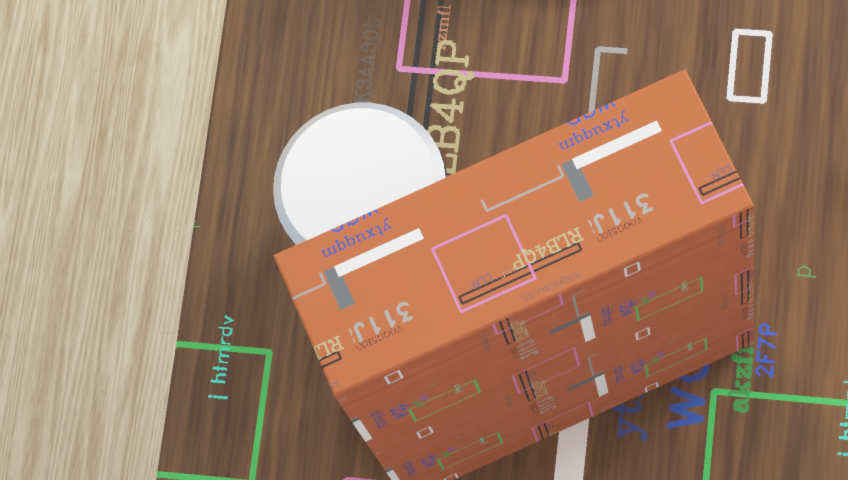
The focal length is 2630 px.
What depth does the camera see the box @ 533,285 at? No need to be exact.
It's about 0.98m away.

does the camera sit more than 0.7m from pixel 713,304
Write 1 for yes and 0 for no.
1

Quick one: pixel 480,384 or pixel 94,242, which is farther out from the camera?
Pixel 94,242, by depth.

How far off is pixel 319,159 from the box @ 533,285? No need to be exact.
Around 0.17m.

